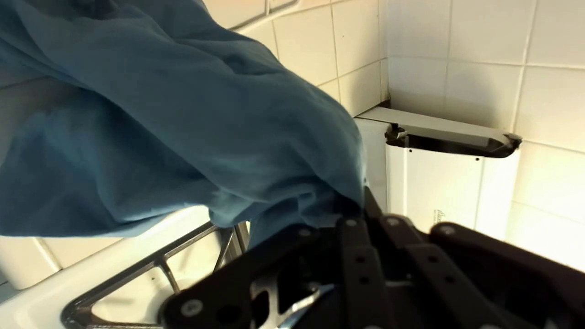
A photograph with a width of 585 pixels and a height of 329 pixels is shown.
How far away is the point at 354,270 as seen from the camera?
0.093 metres

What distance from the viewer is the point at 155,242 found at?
430mm

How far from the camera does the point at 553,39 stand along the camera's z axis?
42.6 centimetres

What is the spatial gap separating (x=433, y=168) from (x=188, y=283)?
15.97 inches

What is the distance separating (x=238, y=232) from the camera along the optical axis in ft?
1.647

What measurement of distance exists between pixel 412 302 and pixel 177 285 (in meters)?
0.443

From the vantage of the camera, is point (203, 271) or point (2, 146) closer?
point (2, 146)

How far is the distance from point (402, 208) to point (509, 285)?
0.525 metres

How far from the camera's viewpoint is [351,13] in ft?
1.775

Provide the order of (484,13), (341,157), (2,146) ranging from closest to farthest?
(341,157)
(2,146)
(484,13)

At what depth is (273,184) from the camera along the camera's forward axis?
156 mm

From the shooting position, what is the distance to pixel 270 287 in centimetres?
10.2

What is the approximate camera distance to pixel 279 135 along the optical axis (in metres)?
0.150

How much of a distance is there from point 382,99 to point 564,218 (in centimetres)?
35.2

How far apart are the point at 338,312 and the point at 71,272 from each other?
1.305ft

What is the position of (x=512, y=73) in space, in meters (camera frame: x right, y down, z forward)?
(0.309, -0.132, 0.477)

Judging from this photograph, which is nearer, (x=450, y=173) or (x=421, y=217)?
(x=450, y=173)

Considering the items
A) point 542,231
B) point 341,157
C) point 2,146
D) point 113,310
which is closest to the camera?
point 341,157

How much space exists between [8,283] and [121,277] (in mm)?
107

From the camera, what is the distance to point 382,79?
2.119ft

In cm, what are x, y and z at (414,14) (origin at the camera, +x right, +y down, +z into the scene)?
(19.7, -25.0, 55.1)

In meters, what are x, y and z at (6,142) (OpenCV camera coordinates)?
(-0.259, -0.022, 0.301)
